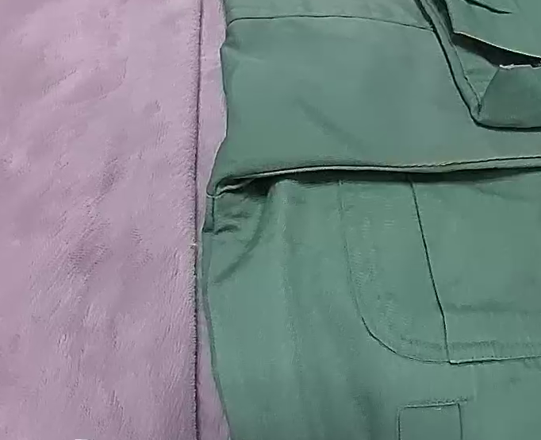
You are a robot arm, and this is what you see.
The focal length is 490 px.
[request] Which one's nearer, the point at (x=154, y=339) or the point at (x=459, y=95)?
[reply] The point at (x=154, y=339), by the look of it.
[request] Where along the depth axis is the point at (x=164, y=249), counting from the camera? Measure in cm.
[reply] Roughly 20.2cm from the viewpoint.
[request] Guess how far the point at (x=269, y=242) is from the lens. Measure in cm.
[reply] 20.0cm, roughly.
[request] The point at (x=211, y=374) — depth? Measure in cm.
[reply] Its depth is about 19.4cm.
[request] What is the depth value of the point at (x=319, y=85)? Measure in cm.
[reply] Depth: 22.3cm.
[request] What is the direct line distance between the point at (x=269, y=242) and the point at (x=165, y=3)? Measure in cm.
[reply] ~15.2cm
